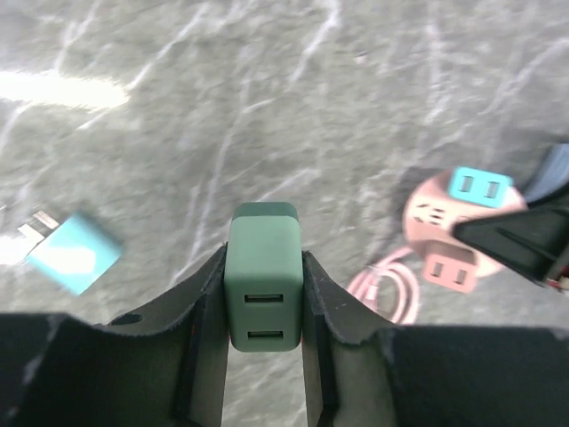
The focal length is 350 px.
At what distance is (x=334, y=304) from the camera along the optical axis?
0.088m

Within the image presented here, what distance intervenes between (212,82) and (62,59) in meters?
0.099

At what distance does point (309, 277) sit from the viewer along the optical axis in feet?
0.373

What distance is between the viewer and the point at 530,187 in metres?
0.455

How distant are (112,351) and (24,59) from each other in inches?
10.35

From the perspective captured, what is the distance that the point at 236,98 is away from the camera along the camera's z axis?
0.907ft

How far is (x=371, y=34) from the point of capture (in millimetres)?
312

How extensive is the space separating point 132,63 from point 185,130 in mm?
57

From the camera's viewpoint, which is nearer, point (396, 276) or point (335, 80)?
point (335, 80)

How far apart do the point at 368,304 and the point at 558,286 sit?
0.172 m

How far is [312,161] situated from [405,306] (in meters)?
0.217

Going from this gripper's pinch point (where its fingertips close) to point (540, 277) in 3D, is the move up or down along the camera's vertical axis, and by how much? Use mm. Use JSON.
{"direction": "down", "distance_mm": 32}

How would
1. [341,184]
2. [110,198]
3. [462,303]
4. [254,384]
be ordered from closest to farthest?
[254,384] < [110,198] < [341,184] < [462,303]

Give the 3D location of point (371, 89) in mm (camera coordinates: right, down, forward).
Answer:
(82, -118, 325)

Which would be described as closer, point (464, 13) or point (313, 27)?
point (313, 27)

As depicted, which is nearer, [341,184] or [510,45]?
[341,184]

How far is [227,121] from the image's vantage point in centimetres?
27.8

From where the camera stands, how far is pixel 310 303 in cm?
9.0

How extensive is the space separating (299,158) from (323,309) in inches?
9.36

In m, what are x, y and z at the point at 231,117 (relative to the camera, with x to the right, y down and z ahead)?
(-0.041, -0.078, 0.278)

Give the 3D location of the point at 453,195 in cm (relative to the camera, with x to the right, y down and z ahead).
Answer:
(14.2, -1.7, 28.9)

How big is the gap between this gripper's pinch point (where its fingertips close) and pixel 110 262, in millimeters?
146

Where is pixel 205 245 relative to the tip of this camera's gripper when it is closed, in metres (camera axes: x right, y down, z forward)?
(-0.059, 0.007, 0.144)

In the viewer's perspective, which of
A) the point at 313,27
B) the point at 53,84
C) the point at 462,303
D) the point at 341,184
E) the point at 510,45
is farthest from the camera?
the point at 462,303

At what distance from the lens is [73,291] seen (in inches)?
9.22

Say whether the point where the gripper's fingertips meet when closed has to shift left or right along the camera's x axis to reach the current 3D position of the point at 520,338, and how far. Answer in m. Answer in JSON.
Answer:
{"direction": "right", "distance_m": 0.030}

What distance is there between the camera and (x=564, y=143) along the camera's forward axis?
1.510 feet
